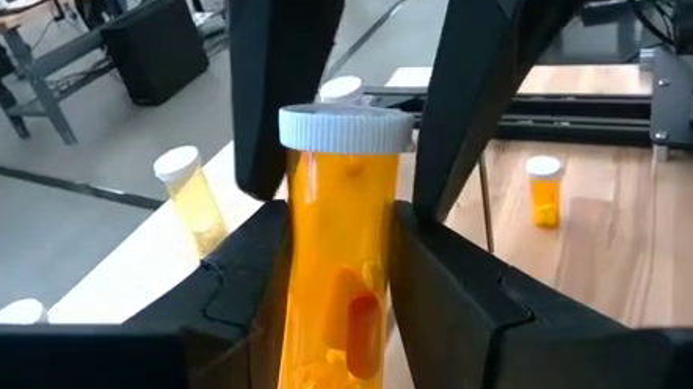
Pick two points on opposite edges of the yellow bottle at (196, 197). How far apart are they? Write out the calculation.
Physical size: about 2.3 cm
Opposite edges: (176, 209), (210, 190)
Size in pixels = sqrt((210 - 176)^2 + (209 - 190)^2) = 39 px
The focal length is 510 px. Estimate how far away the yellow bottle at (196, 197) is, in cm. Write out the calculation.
Distance from the camera = focal length * physical size / size in pixels = 510 * 2.3 / 39 = 30.1 cm
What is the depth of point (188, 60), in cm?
346.1
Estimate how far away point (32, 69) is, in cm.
309.5
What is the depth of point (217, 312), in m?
0.061
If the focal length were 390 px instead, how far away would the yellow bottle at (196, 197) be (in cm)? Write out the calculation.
Distance from the camera = focal length * physical size / size in pixels = 390 * 2.3 / 39 = 23.0 cm
